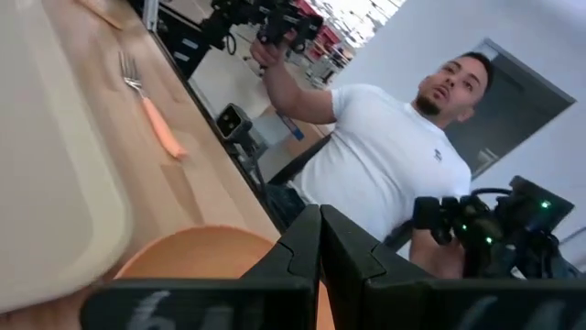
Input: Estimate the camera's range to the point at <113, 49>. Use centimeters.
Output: Roughly 45.1 centimetres
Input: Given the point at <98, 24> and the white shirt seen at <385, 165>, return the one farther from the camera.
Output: The white shirt seen at <385, 165>
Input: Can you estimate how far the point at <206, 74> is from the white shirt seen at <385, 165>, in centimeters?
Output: Roughly 264.9 centimetres
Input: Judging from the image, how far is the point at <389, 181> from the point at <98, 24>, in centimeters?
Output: Roughly 62.8 centimetres
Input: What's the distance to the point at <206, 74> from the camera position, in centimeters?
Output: Roughly 292.2 centimetres
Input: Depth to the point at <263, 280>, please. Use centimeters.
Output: Roughly 3.5 centimetres
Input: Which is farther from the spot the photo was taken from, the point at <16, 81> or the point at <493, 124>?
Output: The point at <493, 124>
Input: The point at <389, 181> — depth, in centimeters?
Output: Roughly 68.0 centimetres
